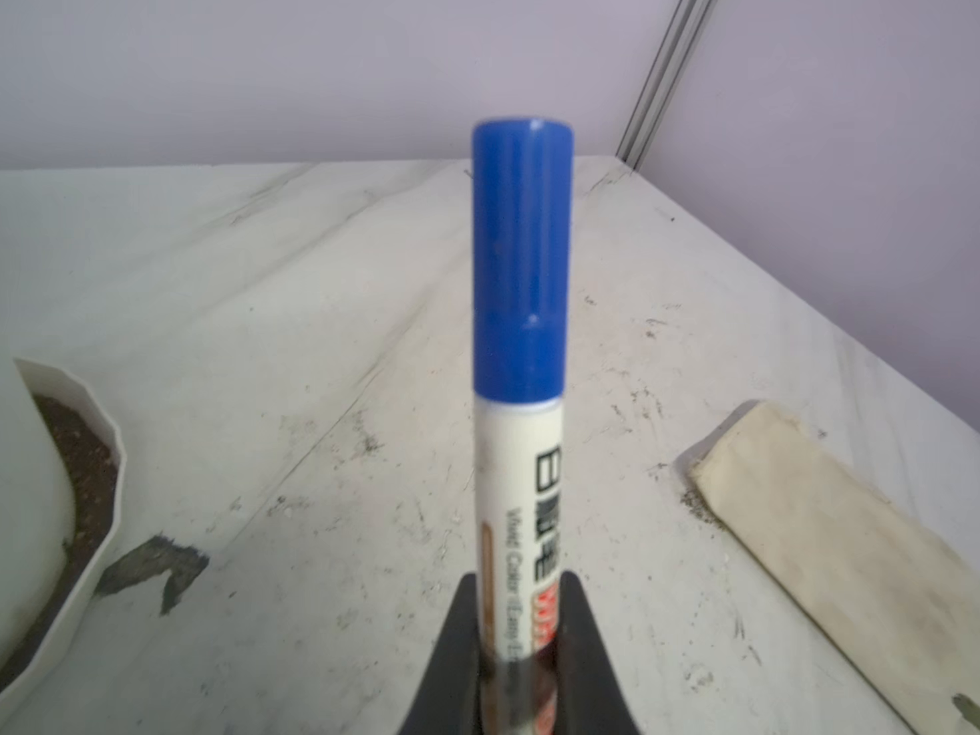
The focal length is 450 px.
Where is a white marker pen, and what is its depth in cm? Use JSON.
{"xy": [522, 152], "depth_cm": 5.3}
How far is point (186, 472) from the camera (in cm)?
19.0
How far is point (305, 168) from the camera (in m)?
0.376
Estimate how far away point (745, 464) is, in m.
0.285
